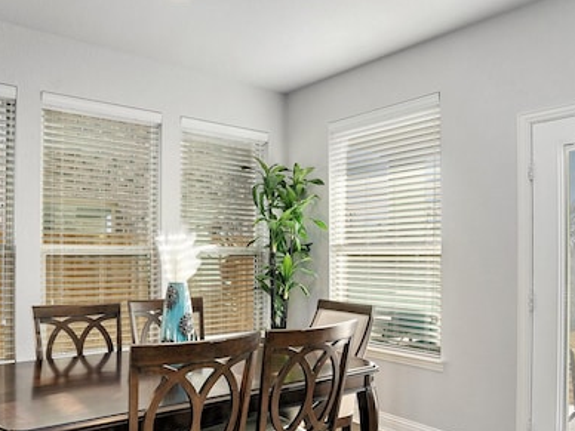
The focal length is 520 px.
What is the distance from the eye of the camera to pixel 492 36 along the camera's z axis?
3451 millimetres

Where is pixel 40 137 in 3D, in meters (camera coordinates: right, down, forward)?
(-1.66, -0.53, 3.46)

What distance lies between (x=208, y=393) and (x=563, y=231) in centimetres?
226

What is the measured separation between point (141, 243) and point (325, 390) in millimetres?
2164

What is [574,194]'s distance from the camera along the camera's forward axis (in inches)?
118

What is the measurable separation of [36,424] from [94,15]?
2599mm

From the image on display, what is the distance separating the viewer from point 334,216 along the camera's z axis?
14.7 ft

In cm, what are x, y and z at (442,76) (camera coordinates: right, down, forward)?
(104, -94, 371)

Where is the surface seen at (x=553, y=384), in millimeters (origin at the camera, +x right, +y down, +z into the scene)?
(1501, 961, 3010)

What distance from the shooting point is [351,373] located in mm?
2435

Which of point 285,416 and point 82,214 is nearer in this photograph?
point 285,416

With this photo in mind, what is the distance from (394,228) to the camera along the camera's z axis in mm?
3990

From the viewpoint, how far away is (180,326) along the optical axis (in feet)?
7.98

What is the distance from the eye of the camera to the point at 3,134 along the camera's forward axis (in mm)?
3332

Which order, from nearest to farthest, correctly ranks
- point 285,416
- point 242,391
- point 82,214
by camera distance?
point 242,391
point 285,416
point 82,214

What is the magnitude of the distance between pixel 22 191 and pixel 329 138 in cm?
244

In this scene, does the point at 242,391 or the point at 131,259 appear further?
the point at 131,259

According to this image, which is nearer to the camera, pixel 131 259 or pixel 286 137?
pixel 131 259

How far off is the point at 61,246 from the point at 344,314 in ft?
6.52

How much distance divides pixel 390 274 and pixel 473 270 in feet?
2.30

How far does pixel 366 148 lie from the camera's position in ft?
13.9

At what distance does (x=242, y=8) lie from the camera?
3234 millimetres

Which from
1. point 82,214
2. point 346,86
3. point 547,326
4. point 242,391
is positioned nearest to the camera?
point 242,391
